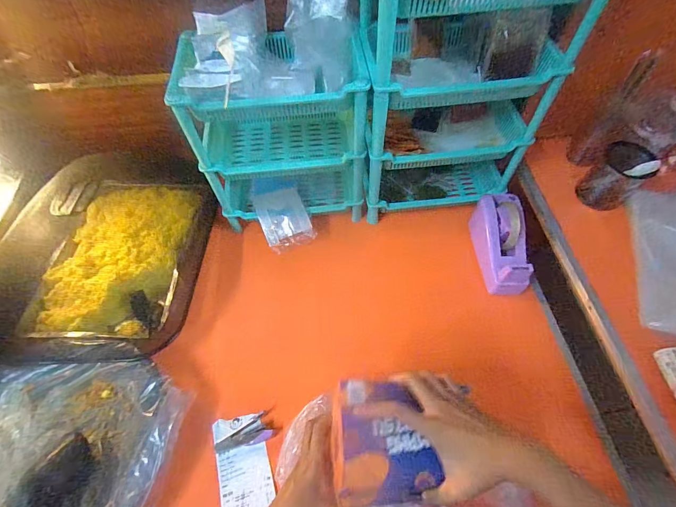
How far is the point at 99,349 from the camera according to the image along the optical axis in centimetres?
59.7

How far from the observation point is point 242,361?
643 millimetres

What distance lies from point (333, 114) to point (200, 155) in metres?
0.305

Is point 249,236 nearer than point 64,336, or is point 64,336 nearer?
point 64,336

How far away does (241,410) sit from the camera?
60.1 cm

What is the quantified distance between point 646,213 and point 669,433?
36.8cm

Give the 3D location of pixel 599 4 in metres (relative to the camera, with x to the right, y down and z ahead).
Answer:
(0.342, -0.327, 0.452)

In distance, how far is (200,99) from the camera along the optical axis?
50.7 cm

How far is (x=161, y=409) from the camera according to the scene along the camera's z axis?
533 millimetres

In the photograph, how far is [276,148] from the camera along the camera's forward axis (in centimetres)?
72.1

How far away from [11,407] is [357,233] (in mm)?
659

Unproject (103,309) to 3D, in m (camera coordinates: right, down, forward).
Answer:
(-0.438, 0.105, 0.644)

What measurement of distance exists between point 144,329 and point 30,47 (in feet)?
1.816

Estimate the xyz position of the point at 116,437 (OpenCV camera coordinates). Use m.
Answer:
(-0.343, 0.285, 0.534)

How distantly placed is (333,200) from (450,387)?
52.5cm

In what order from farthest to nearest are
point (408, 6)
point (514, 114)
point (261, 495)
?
point (514, 114) → point (261, 495) → point (408, 6)

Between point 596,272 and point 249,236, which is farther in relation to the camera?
point 249,236

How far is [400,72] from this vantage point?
620 mm

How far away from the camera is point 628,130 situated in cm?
68.2

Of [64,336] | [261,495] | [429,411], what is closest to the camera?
[429,411]

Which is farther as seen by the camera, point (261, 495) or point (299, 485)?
point (261, 495)

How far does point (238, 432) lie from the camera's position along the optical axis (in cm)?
56.4

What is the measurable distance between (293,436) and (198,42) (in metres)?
0.605
